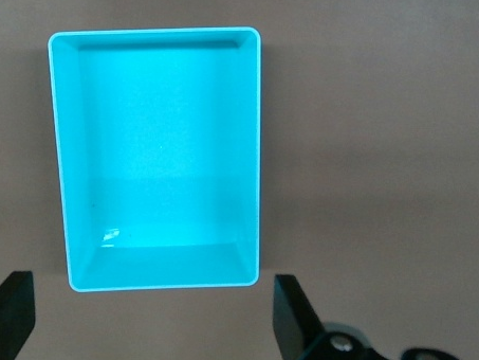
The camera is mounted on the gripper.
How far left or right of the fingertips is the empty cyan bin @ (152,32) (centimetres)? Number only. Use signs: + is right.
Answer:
-2.2
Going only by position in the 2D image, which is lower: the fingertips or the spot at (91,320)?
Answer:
the spot at (91,320)
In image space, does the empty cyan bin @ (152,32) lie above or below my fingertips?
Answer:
above
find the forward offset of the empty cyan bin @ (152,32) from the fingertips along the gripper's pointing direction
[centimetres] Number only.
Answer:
31.3
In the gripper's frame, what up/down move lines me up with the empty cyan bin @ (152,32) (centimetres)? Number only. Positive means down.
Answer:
-13.8
